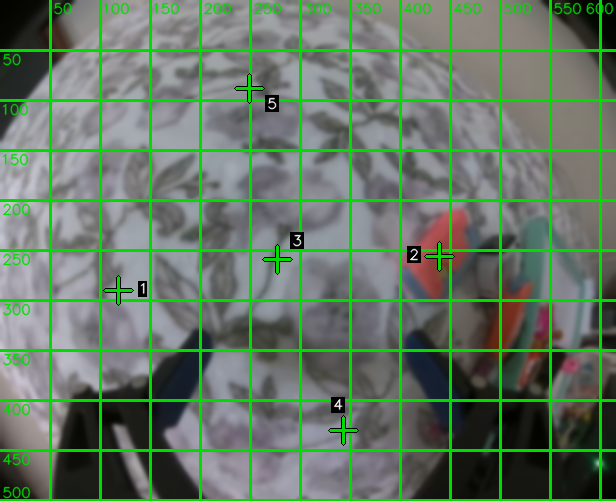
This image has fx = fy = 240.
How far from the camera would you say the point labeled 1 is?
The point labeled 1 appears at a camera distance of 120 millimeters.
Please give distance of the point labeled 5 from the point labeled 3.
Measured point to point, the point labeled 5 and the point labeled 3 are 145 millimeters apart.
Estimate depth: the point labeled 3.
Relative to the camera, the point labeled 3 sits at a depth of 140 millimeters.
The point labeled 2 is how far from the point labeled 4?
The real-world distance between the point labeled 4 and the point labeled 2 is approximately 134 millimeters.
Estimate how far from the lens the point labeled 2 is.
The depth of the point labeled 2 is 136 millimeters.
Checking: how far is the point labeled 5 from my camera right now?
From the lens, the point labeled 5 is about 150 millimeters away.
